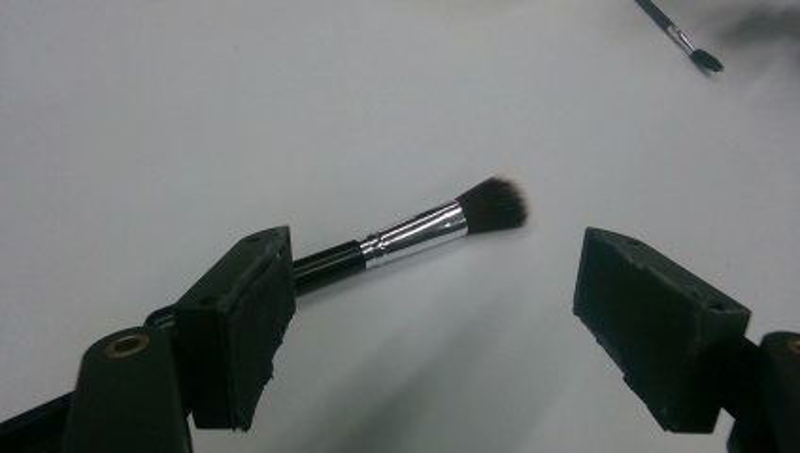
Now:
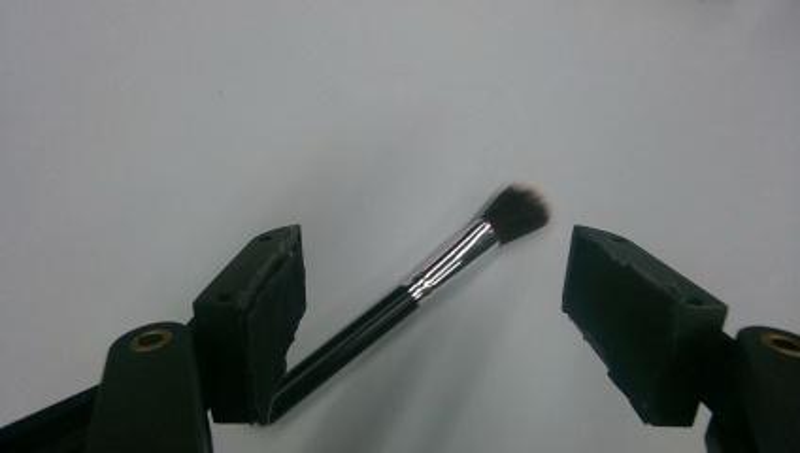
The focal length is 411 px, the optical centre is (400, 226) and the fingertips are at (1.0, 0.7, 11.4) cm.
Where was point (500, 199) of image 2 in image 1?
[478, 187]
